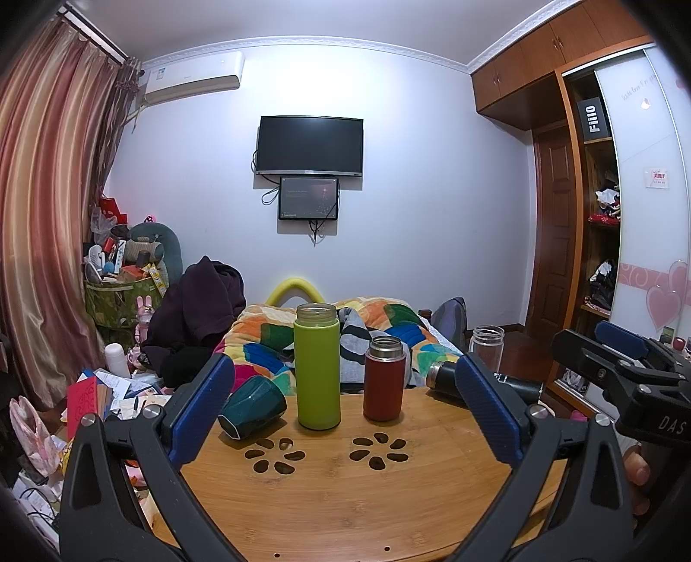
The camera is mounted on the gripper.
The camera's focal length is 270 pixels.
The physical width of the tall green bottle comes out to 6 cm.
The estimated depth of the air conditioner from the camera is 134 cm.
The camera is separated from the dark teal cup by 32 cm.
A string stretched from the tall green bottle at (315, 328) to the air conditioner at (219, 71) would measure 210 cm.
